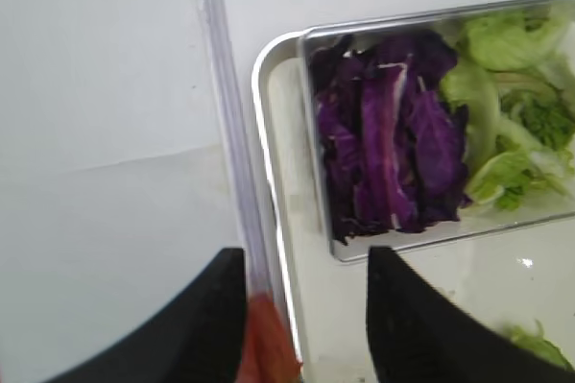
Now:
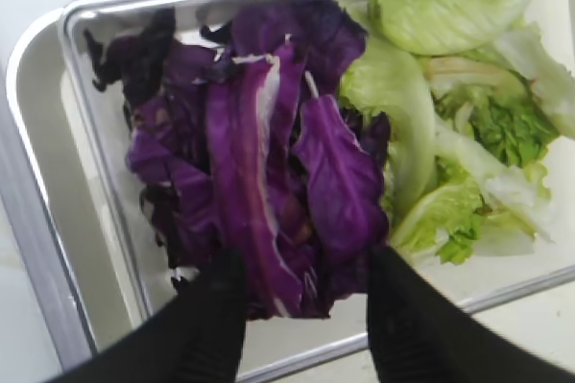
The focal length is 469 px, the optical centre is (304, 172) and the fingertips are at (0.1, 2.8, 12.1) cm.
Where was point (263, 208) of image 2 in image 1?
[392, 152]
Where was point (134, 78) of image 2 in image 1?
[322, 75]
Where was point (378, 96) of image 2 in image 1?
[463, 94]
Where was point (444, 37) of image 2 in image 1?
[506, 60]
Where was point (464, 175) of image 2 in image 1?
[516, 146]
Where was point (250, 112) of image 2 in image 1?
[389, 94]
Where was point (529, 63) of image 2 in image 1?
[560, 79]
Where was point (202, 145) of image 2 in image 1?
[355, 115]
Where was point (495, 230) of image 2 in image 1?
[537, 191]
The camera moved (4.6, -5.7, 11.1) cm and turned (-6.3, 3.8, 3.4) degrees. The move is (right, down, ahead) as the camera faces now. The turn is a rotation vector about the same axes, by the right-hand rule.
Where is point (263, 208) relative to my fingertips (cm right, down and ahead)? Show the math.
Match in image 1: (392, 152)
Lens distortion: small
Corrected for the turn = (392, 152) rotated by (6.3, -3.8, -3.4) degrees = (358, 96)
Parallax in y = 96 - 208 = -112 px
Pixels from centre = 96 - 172 = -76 px
Depth = (focal length * move down - pixels from centre * move ahead) / parallax = (469 * (-5.7) - (-76) * 11.1) / (-112) = (-2673.3 - (-843.6)) / (-112) = -1829.7 / (-112) = 16.3 cm
Right of the camera = (x - centre x) * depth / focal length = (263 - 304) * 16.3 / 469 = -1.4 cm
Down from the camera = (y - centre y) * depth / focal length = (208 - 172) * 16.3 / 469 = 1.3 cm
Offset = (right, down, depth) - fingertips = (-1.4, 1.3, 16.3) - (0.1, 2.8, 12.1) = (-1.5, -1.5, 4.2) cm
Would closing now pinch that exact spot? no
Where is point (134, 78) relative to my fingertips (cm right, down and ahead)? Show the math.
Match in image 1: (322, 75)
Lens distortion: small
Corrected for the turn = (322, 75) rotated by (6.3, -3.8, -3.4) degrees = (283, 20)
Parallax in x = 283 - 134 = 149 px
Pixels from centre = 283 - 304 = -21 px
Depth = (focal length * move right - pixels from centre * move ahead) / parallax = (469 * 4.6 - (-21) * 11.1) / 149 = (2157.4 - (-233.1)) / 149 = 2390.5 / 149 = 16.0 cm
Right of the camera = (x - centre x) * depth / focal length = (134 - 304) * 16.0 / 469 = -5.8 cm
Down from the camera = (y - centre y) * depth / focal length = (78 - 172) * 16.0 / 469 = -3.2 cm
Offset = (right, down, depth) - fingertips = (-5.8, -3.2, 16.0) - (0.1, 2.8, 12.1) = (-5.9, -6.0, 3.9) cm
Would closing now pinch that exact spot? no
